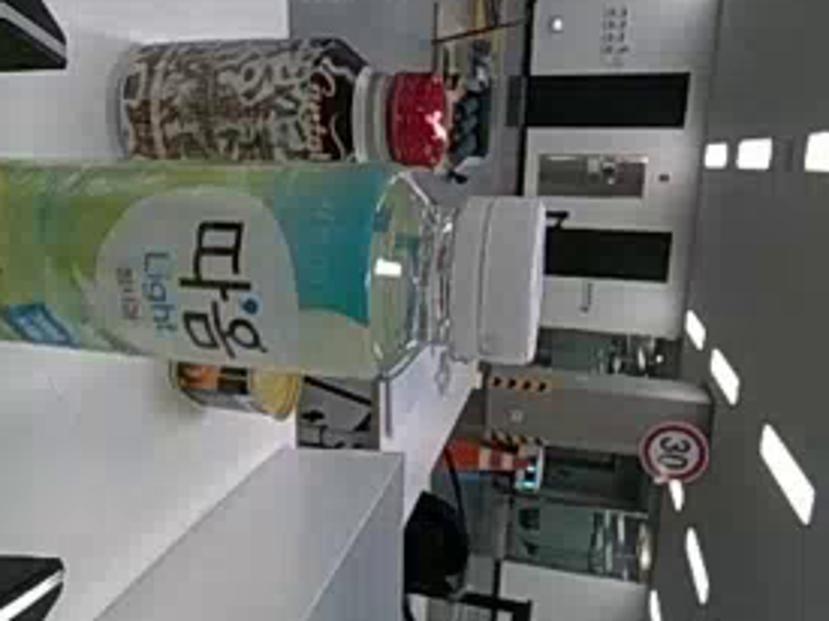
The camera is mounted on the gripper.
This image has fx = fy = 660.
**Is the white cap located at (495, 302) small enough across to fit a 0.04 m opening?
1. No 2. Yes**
2

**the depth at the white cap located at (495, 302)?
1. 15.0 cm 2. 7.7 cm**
1

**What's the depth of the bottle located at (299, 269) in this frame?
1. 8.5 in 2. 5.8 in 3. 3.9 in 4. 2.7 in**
2

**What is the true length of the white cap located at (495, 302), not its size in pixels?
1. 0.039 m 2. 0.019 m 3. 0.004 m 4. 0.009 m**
1

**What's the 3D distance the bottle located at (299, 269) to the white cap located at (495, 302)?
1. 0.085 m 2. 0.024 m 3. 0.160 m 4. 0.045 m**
4

